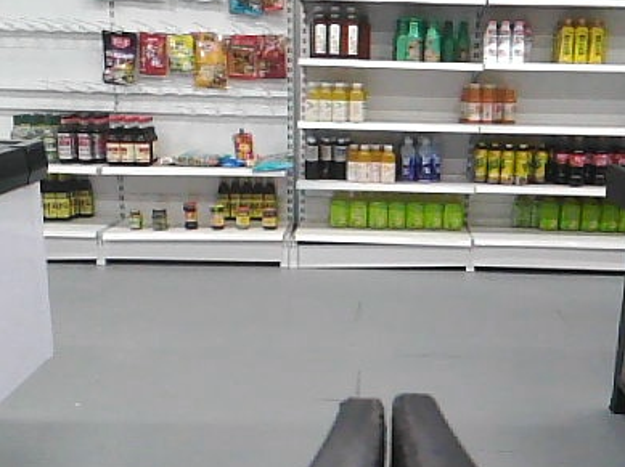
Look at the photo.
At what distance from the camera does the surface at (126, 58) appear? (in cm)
411.1cm, roughly.
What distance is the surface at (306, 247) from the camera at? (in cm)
About 389.6cm.
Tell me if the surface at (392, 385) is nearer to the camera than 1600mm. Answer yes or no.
no
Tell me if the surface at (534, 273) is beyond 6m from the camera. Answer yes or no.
no
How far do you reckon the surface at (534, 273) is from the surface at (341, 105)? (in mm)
Approximately 1237mm.
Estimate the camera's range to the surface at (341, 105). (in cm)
381.9cm, roughly.
